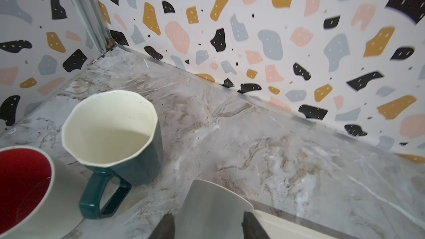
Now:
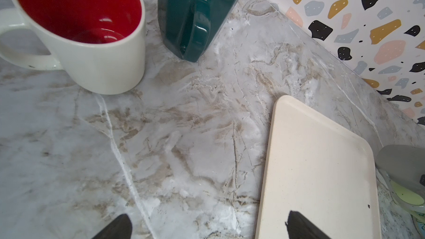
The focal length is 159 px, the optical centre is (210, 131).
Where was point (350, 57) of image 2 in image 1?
[365, 133]
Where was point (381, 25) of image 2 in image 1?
[387, 101]
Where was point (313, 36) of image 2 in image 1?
[308, 117]
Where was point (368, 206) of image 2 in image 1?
out of view
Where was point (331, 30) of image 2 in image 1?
[325, 110]
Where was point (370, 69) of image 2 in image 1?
[401, 144]
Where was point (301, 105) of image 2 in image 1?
[287, 224]
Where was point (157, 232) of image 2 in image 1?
out of view
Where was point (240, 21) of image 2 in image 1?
[209, 127]
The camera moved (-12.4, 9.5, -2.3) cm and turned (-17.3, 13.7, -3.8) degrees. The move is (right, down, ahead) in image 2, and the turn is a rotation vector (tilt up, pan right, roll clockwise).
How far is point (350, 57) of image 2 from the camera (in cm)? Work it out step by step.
Match in image 1: (365, 133)
Lens distortion: small, but non-square pixels can throw off triangulation
Depth by eye ~ 41.8 cm
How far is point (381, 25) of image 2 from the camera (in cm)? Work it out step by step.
Match in image 1: (387, 101)
Lens distortion: small, but non-square pixels can throw off triangulation
Depth by eye ~ 34.4 cm
